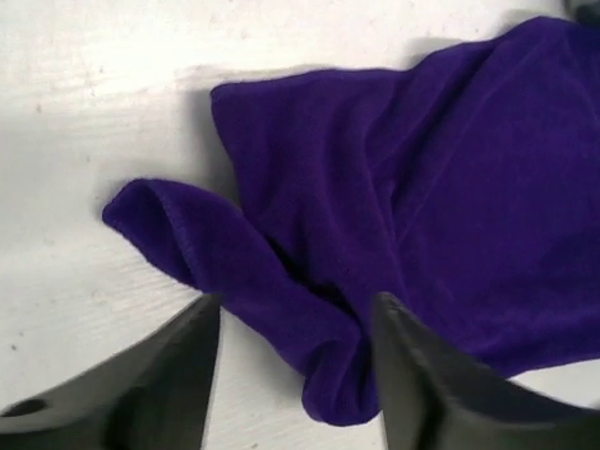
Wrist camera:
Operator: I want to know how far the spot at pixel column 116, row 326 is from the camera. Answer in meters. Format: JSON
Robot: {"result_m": 0.248}
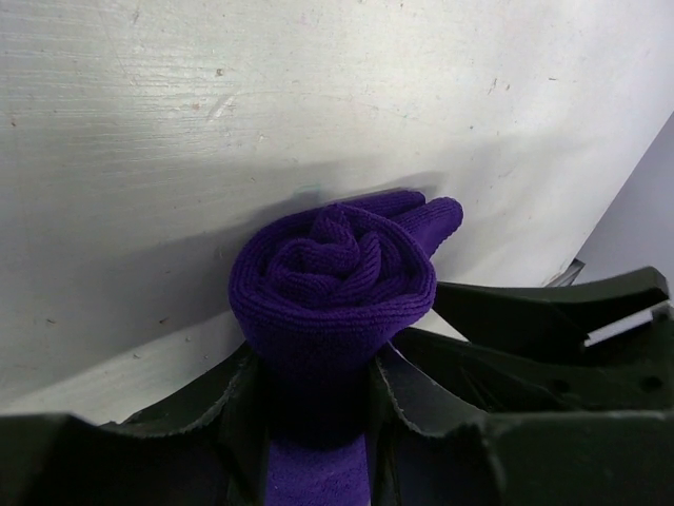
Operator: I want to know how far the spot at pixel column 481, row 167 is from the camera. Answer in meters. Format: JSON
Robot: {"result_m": 0.227}
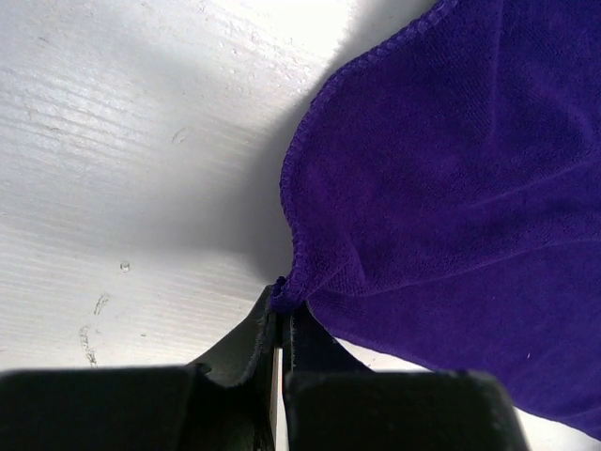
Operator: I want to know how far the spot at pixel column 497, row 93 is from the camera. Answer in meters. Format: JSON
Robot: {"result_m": 0.159}
